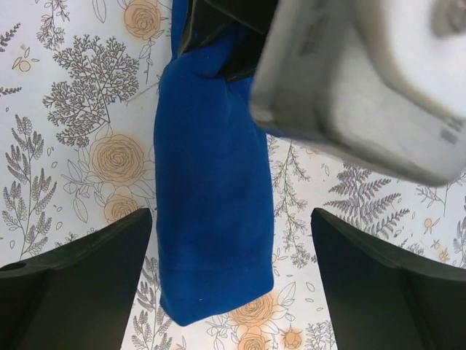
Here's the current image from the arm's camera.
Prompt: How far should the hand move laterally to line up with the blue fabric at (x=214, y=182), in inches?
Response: left: 0.4 in

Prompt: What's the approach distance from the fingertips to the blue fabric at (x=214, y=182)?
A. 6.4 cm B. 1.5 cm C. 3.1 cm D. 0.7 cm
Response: C

